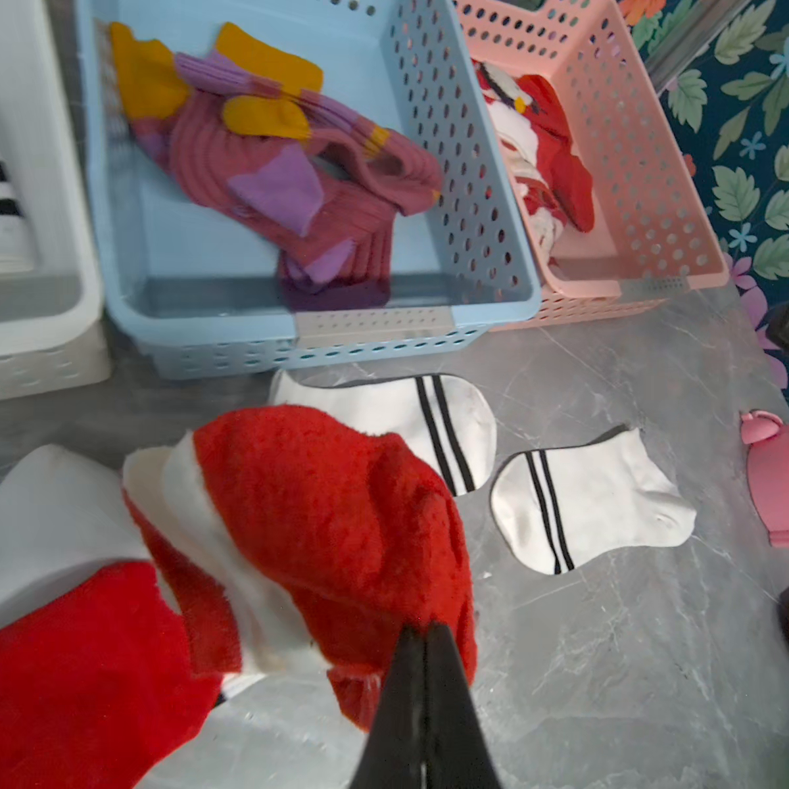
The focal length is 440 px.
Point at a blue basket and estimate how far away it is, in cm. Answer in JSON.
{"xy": [189, 267], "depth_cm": 25.7}
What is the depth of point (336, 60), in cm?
34.9
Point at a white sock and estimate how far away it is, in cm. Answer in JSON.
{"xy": [579, 502], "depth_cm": 33.5}
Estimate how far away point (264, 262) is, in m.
0.279
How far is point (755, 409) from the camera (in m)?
0.487
